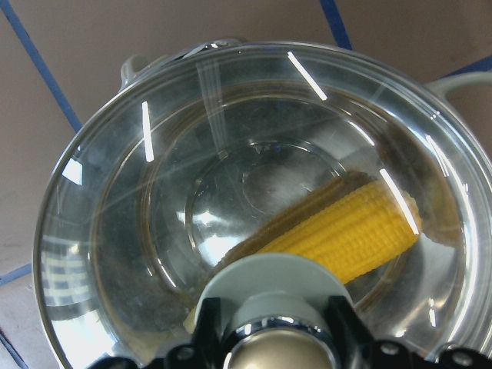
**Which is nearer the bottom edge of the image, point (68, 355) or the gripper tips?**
point (68, 355)

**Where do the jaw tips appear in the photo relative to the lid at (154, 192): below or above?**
below

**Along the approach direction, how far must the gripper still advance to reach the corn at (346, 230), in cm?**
6.6

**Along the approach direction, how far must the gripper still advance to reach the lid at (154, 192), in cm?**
9.3

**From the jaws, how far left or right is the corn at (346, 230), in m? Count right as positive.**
0.049

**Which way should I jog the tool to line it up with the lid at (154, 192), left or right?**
left

